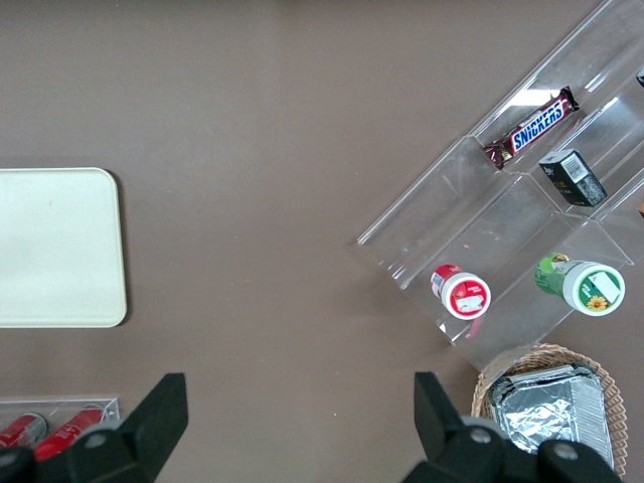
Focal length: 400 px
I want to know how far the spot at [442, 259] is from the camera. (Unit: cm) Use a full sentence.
From the viewpoint of this photo, the spot at [442, 259] is 60.5 cm away.
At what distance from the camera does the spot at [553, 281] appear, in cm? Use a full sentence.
The spot at [553, 281] has a depth from the camera of 43.4 cm.
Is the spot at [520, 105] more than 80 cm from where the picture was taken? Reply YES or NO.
NO
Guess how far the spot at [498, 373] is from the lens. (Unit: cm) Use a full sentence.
From the lens, the spot at [498, 373] is about 54.5 cm away.
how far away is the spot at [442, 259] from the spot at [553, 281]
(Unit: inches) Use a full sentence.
The vector from the spot at [553, 281] to the spot at [442, 259] has a length of 7.3 in.
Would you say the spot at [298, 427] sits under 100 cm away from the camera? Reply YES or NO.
YES
